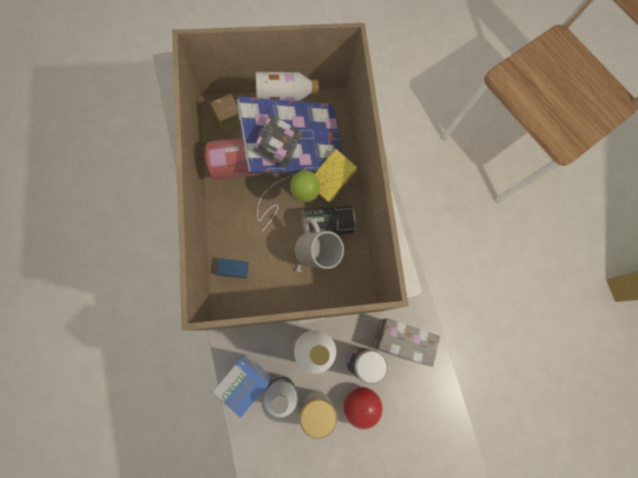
Between the bottle near (x=281, y=396) and the book near (x=299, y=116), the one lying at greater depth is the book.
The depth gap between point (x=315, y=425) and the farther can near (x=332, y=219) is 13.8 centimetres.
In camera coordinates, point (x=606, y=300) has a depth of 175.5 centimetres.
Measured in 3D, the distance from the book near (x=299, y=116) to point (x=100, y=13) is 163.3 centimetres.
The z-distance from the camera to point (x=100, y=13) is 189.1 centimetres.
In the depth comparison of point (x=222, y=121) and point (x=367, y=366), the closer one is point (x=367, y=366).
